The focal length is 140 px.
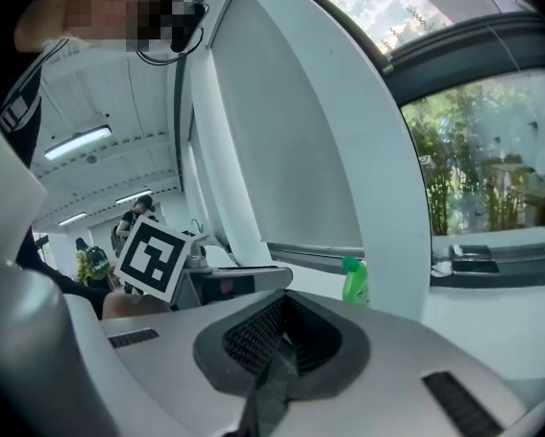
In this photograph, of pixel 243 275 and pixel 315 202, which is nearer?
pixel 243 275

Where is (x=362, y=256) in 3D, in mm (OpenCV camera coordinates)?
(417, 177, 588)

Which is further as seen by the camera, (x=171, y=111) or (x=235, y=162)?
(x=171, y=111)

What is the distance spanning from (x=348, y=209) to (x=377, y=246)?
249 millimetres

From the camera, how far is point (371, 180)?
6.39 inches

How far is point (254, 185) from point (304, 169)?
410 mm

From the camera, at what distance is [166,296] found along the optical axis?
0.363 ft

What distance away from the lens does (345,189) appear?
15.36 inches

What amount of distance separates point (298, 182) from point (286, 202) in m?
0.122

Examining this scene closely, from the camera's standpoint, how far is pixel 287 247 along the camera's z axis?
3.491ft

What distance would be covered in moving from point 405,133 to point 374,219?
117 millimetres

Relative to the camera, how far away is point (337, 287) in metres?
0.534

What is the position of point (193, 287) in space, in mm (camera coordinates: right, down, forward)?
(-77, 66, 126)

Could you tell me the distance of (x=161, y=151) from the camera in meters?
2.689

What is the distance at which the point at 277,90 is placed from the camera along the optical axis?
0.478 m

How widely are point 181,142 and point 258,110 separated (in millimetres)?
2639

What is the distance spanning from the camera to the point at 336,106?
165 millimetres

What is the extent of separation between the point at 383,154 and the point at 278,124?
514 millimetres

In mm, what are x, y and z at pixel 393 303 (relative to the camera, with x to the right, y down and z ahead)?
(189, 135, 164)

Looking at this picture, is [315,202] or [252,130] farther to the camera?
[252,130]

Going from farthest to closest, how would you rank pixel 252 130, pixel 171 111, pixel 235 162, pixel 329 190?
1. pixel 171 111
2. pixel 235 162
3. pixel 252 130
4. pixel 329 190

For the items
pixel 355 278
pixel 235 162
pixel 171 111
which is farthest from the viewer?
pixel 171 111

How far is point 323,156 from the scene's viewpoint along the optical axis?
1.374ft
